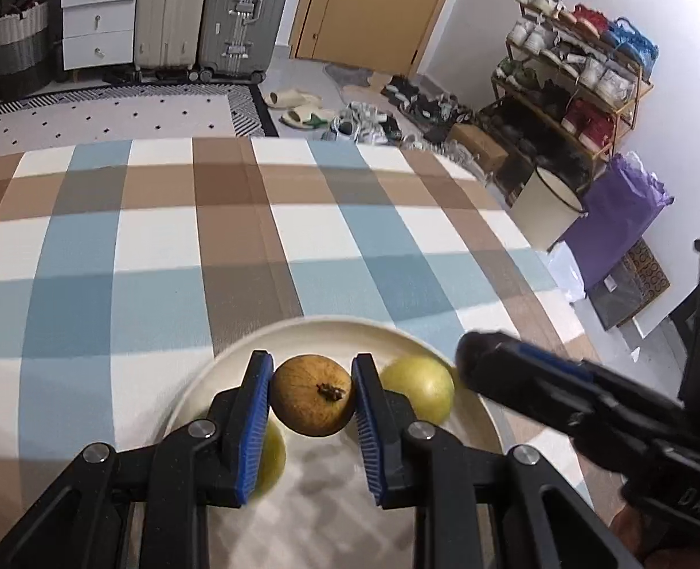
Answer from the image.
**Judge whether the checked tablecloth at (x=93, y=268) lies more than 15 cm away from the camera. Reply YES or NO.**
YES.

**Tell me the distance from the camera to point (x=524, y=371). Measure in centimeters. Round it. Digits only.**
10

**How long would a straight line from the brown round fruit at (x=313, y=397) to the checked tablecloth at (x=93, y=268) be? Measure in centimeters. Round it. Digits only.**
20

